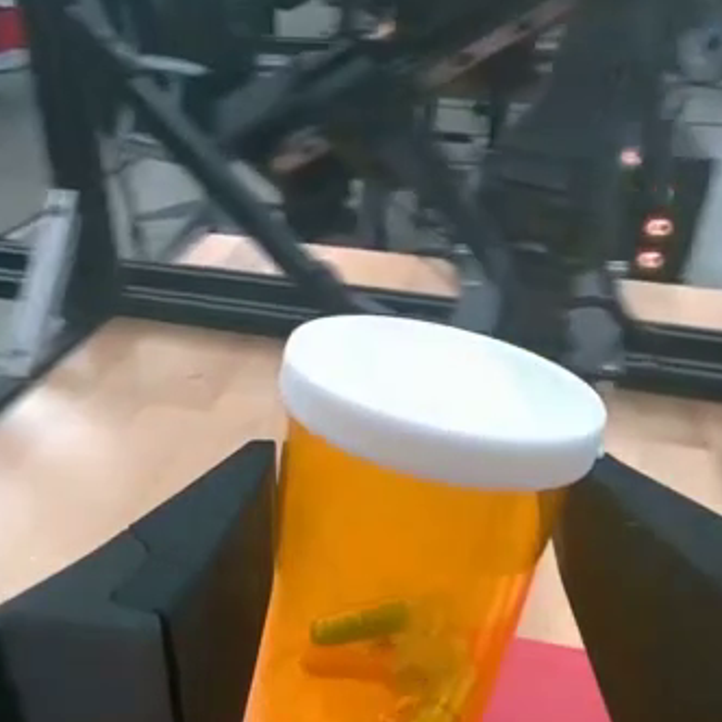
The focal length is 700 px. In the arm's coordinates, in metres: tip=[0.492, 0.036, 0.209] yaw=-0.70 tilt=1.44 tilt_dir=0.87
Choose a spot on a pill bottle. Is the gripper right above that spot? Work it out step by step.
Pill bottle: pixel (429, 553)
Where the gripper would land: (412, 489)
Error right in the image: about 0.000 m
Error up in the image: about -0.021 m
Image right, in the arm's axes = (cos(yaw), sin(yaw)) = (cos(-0.70), sin(-0.70)) = (0.765, -0.644)
Image up, in the arm's axes = (-sin(yaw), cos(yaw)) = (0.644, 0.765)
Move = error right * image right + error up * image up = 0.000 * (0.765, -0.644) + (-0.021) * (0.644, 0.765) = (-0.014, -0.016) m
New position = tip + move = (0.492, 0.036) + (-0.014, -0.016) = (0.478, 0.020) m
Length of the move = sqrt((-0.014)^2 + (-0.016)^2) = 0.021 m
Lined up (within 0.02 m)? 0.021 >= 0.02, so no
